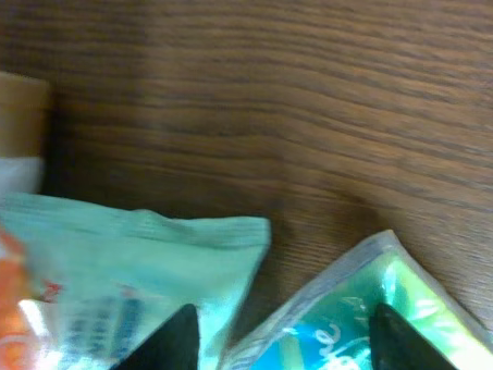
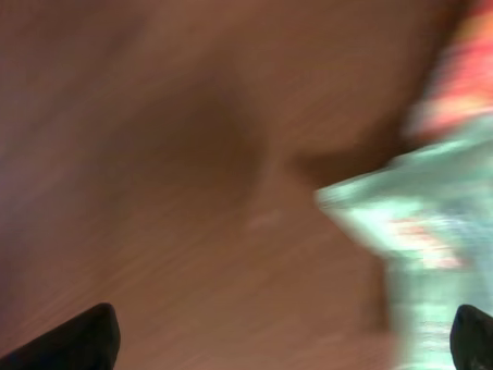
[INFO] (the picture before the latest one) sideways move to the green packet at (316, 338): Right by 1.0 cm.
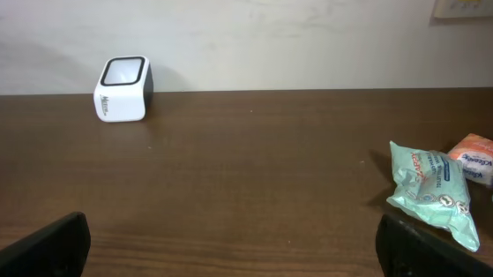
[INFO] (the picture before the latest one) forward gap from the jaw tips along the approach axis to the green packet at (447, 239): 8.6 cm.
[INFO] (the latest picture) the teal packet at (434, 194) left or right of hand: Right.
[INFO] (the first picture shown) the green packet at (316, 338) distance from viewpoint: 9.9 cm.
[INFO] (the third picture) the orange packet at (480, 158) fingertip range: 39.7 cm.
